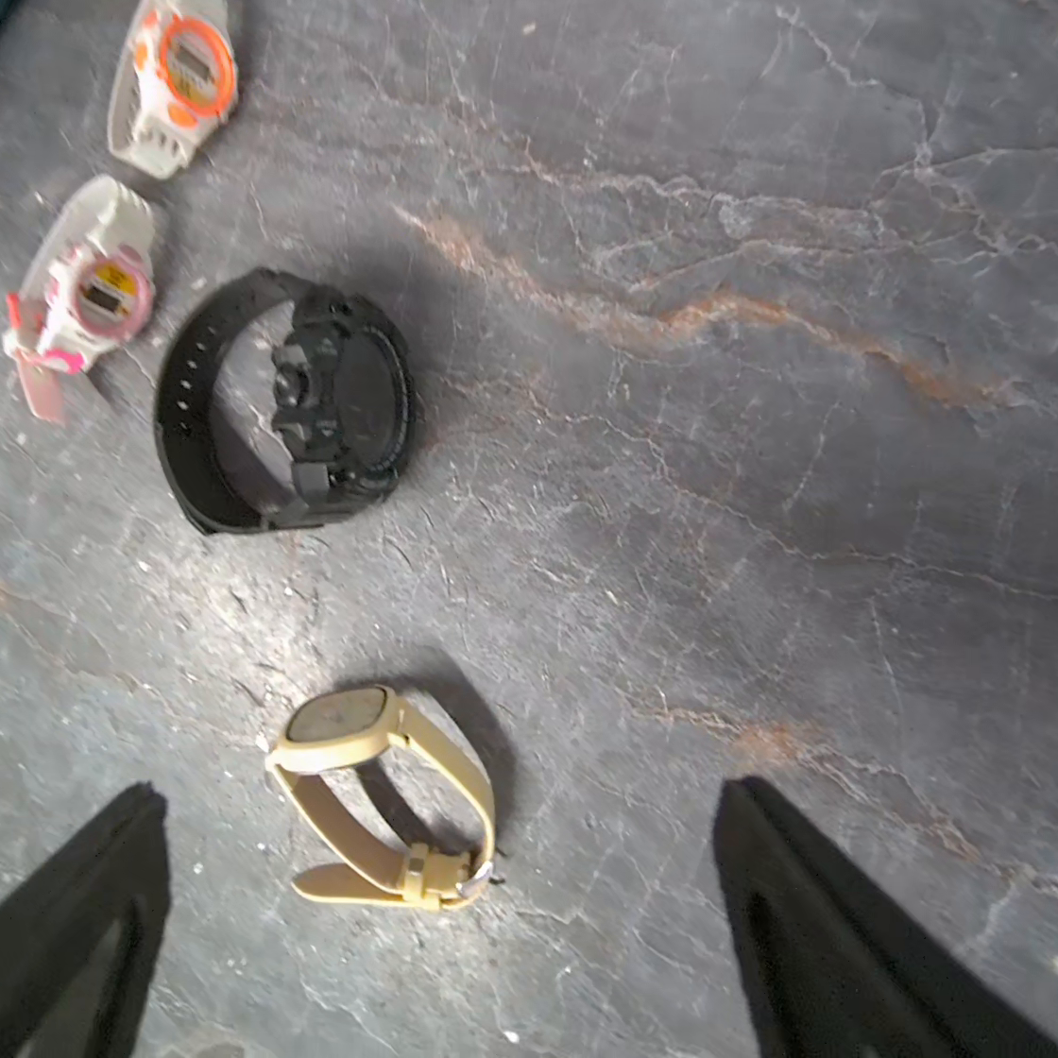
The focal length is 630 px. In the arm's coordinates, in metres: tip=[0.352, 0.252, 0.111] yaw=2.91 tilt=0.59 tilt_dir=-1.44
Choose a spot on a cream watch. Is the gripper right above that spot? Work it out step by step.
Cream watch: at (341, 729)
Spot straight below the gripper: (518, 682)
Error right in the picture: about -0.045 m
Error up in the picture: about -0.009 m
Picture right, in the arm's axes = (cos(yaw), sin(yaw)) = (cos(2.91), sin(2.91)) = (-0.973, 0.230)
Picture up, in the arm's axes = (-sin(yaw), cos(yaw)) = (-0.230, -0.973)
Move = error right * picture right + error up * picture up = -0.045 * (-0.973, 0.230) + (-0.009) * (-0.230, -0.973) = (0.046, -0.002) m
New position = tip + move = (0.352, 0.252) + (0.046, -0.002) = (0.398, 0.250) m
Distance to move = sqrt(0.046^2 + (-0.002)^2) = 0.046 m
Lined up (within 0.02 m)? 0.046 >= 0.02, so no
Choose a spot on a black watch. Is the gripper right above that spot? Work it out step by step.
Black watch: at (341, 355)
Spot straight below the gripper: (518, 682)
Error right in the picture: about -0.039 m
Error up in the picture: about 0.083 m
Picture right, in the arm's axes = (cos(yaw), sin(yaw)) = (cos(2.91), sin(2.91)) = (-0.973, 0.230)
Picture up, in the arm's axes = (-sin(yaw), cos(yaw)) = (-0.230, -0.973)
Move = error right * picture right + error up * picture up = -0.039 * (-0.973, 0.230) + 0.083 * (-0.230, -0.973) = (0.019, -0.090) m
New position = tip + move = (0.352, 0.252) + (0.019, -0.090) = (0.371, 0.162) m
Distance to move = sqrt(0.019^2 + (-0.090)^2) = 0.092 m
Lined up (within 0.02 m)? 0.092 >= 0.02, so no
